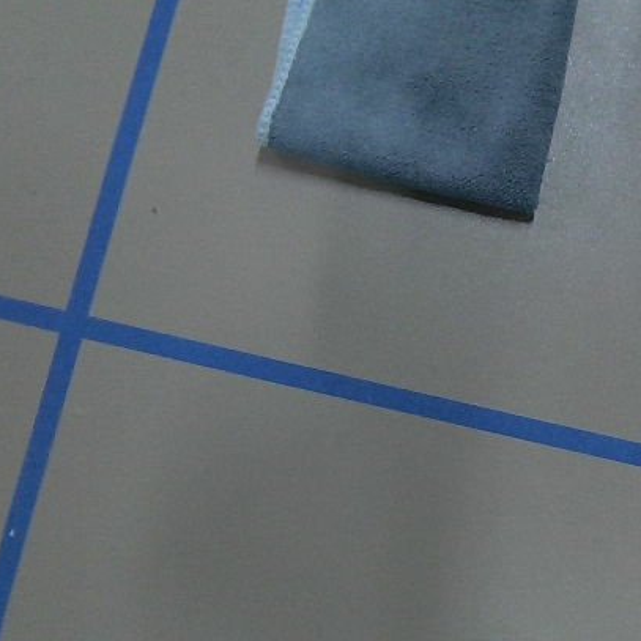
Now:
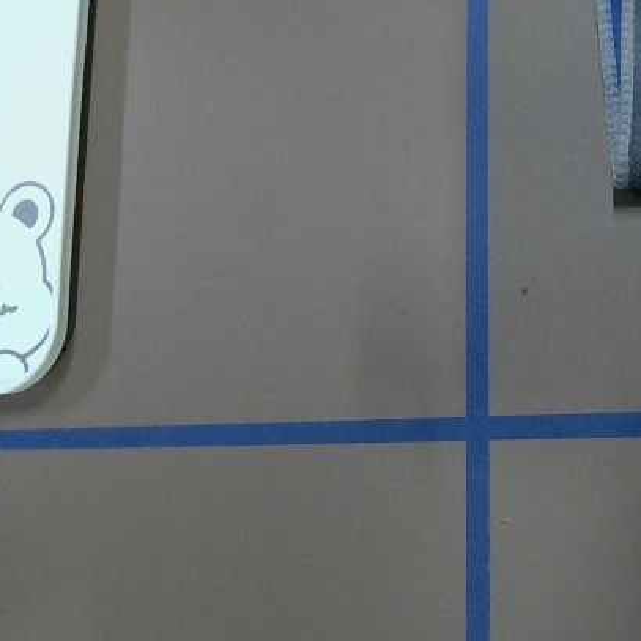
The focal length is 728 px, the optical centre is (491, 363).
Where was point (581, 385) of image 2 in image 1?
[181, 310]
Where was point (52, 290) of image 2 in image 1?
out of view
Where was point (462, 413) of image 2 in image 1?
[62, 306]
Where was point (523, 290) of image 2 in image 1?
[153, 210]
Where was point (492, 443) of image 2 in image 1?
[83, 341]
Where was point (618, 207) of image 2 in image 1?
[260, 162]
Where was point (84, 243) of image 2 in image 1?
out of view
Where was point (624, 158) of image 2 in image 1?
[267, 119]
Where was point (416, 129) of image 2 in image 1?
[96, 23]
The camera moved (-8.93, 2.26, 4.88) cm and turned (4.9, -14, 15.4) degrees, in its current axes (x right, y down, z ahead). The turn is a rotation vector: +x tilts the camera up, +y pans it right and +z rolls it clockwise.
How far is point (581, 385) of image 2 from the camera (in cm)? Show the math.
Match in image 1: (181, 310)
Lens distortion: small
With the camera's turn undone = (181, 310) rotated by (-4.9, 14, -15.4) degrees = (378, 429)
Shift in x = 378 - 581 = -203 px
Pixels from centre = 378 - 491 = -113 px
Depth = (focal length · move right - pixels from centre · move ahead) / shift = (728 · (-8.93) - (-113) · 4.88) / (-203) = (-6501.04 - (-551.44)) / (-203) = -5949.6 / (-203) = 29.3 cm
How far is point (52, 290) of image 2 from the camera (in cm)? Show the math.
Match in image 1: out of view, so can't triangulate
Depth ≈ 36.3 cm
